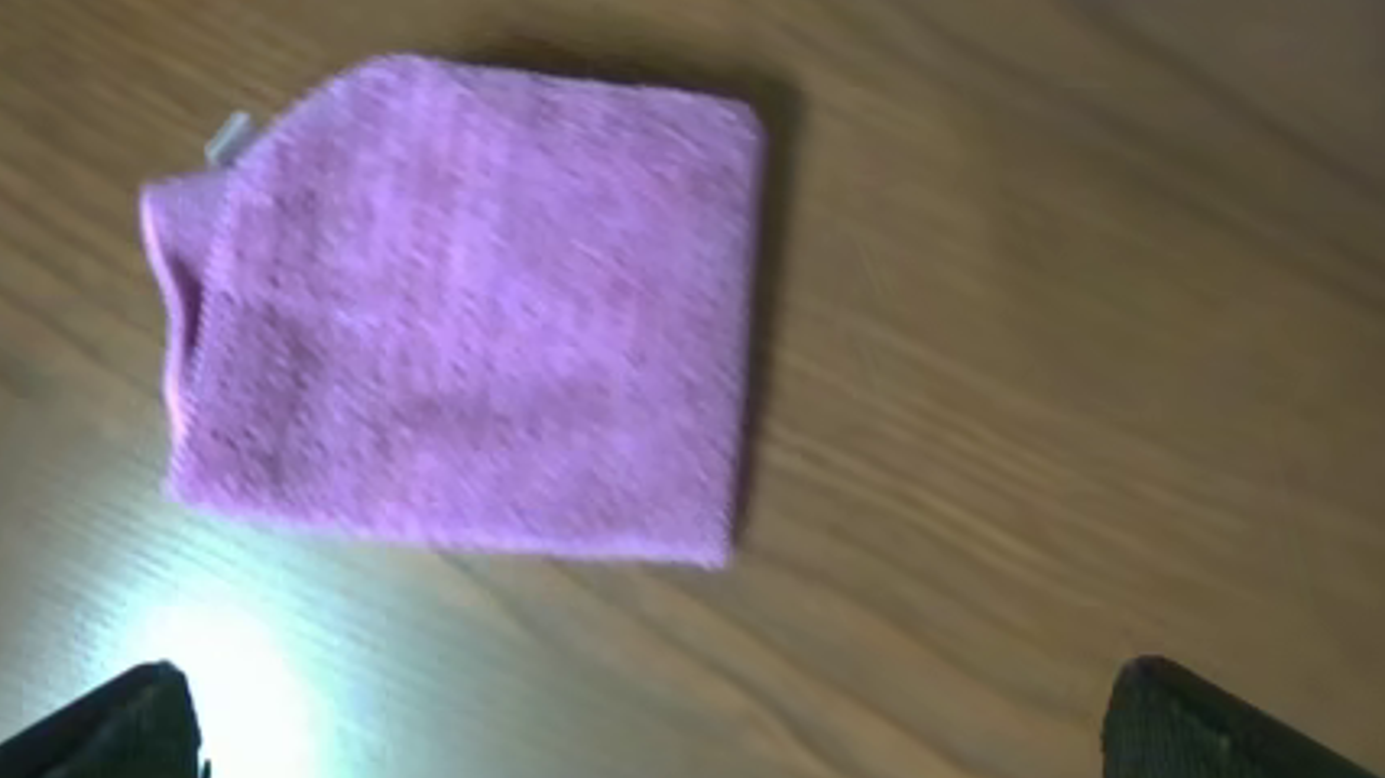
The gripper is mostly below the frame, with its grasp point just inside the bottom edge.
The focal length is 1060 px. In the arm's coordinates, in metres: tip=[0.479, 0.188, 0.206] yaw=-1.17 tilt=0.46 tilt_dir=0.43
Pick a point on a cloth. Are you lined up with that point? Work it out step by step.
Cloth: pixel (455, 273)
Going straight down, the gripper lands at: (647, 509)
Error right in the picture ~ -0.049 m
Error up in the picture ~ 0.061 m
Picture right, in the arm's axes = (cos(yaw), sin(yaw)) = (cos(-1.17), sin(-1.17)) = (0.390, -0.921)
Picture up, in the arm's axes = (-sin(yaw), cos(yaw)) = (0.921, 0.390)
Move = error right * picture right + error up * picture up = -0.049 * (0.390, -0.921) + 0.061 * (0.921, 0.390) = (0.037, 0.069) m
Target = tip + move = (0.479, 0.188) + (0.037, 0.069) = (0.516, 0.257) m
Distance to move = sqrt(0.037**2 + 0.069**2) = 0.078 m
Lined up (within 0.02 m)? 0.078 >= 0.02, so no
